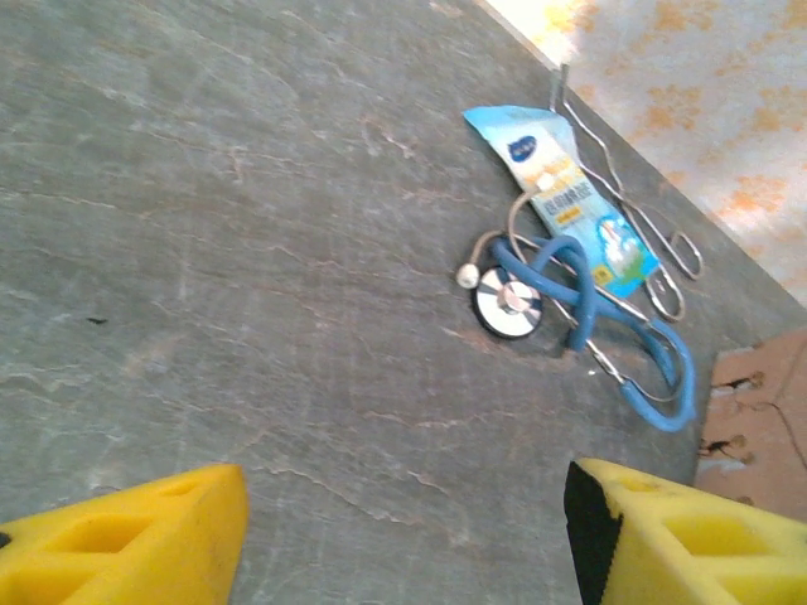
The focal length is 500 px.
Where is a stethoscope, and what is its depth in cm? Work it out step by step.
Location: (508, 295)
Opposite edges: (487, 232), (677, 430)
Size in the image = sqrt((677 - 487)**2 + (430 - 232)**2) = 274 px
Physical size ~ 17.0 cm
Distance = focal length * physical size / size in the image = 500 * 17.0 / 274 = 31.0 cm
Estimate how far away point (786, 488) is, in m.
0.282
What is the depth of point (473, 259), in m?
0.286
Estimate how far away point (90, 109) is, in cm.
20.9
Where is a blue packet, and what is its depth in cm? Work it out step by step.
Location: (534, 139)
Opposite edges: (506, 106), (639, 285)
Size in the image = sqrt((639 - 506)**2 + (285 - 106)**2) = 223 px
Physical size ~ 16.6 cm
Distance = focal length * physical size / size in the image = 500 * 16.6 / 223 = 37.2 cm
